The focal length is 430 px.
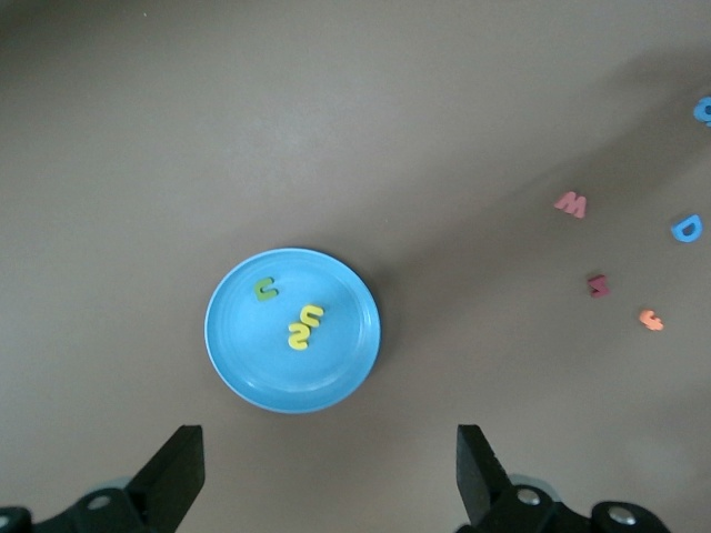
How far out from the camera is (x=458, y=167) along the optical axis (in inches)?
19.24

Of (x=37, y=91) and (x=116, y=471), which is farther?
(x=116, y=471)

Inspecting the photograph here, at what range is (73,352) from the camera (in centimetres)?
50.0

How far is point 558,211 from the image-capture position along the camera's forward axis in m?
0.507

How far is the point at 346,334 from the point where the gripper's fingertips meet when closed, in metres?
0.345

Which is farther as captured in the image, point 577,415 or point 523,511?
point 577,415

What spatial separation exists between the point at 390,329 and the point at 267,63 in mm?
327

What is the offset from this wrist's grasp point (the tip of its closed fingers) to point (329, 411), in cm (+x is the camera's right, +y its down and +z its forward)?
(-2.7, 11.3, 37.4)

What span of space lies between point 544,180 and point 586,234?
8.6cm

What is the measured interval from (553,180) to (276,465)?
0.490m

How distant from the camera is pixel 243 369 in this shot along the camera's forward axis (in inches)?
19.91

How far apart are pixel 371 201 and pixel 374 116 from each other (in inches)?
3.66

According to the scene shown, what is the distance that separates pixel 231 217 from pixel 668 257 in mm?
530

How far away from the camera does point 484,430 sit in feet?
1.835

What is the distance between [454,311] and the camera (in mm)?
523

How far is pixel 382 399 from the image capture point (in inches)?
21.26

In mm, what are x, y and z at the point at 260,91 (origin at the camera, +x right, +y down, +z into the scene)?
(-105, -192, 458)

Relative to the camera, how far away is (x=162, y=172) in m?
0.467

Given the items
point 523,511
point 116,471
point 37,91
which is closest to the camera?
point 523,511

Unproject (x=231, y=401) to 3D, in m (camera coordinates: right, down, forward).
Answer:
(-0.156, 0.160, 0.527)

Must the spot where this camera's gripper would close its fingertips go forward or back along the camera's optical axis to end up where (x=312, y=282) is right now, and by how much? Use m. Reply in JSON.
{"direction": "forward", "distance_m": 0.331}

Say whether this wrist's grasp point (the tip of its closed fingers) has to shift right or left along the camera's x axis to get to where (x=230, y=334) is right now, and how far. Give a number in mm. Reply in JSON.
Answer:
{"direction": "left", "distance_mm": 138}

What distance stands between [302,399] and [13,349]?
339mm

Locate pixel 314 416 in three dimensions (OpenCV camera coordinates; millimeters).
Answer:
(-55, 182, 538)

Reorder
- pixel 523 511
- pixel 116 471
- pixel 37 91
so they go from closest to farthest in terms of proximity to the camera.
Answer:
pixel 523 511 → pixel 37 91 → pixel 116 471

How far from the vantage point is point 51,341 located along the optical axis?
496mm

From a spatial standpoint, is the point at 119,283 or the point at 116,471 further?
the point at 116,471
